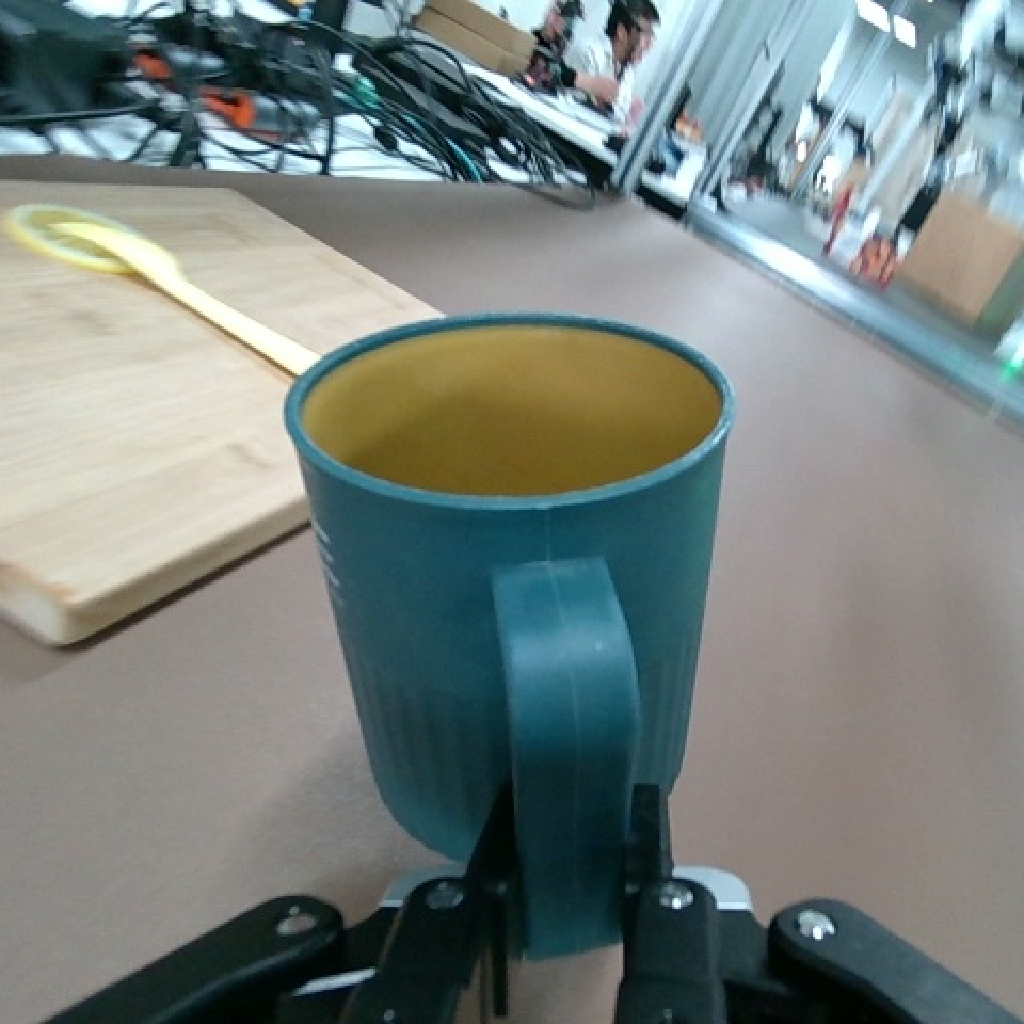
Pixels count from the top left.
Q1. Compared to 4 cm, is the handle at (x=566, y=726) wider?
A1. No.

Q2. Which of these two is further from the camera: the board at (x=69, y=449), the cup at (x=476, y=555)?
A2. The board.

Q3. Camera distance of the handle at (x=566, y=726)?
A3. 10.8 cm.

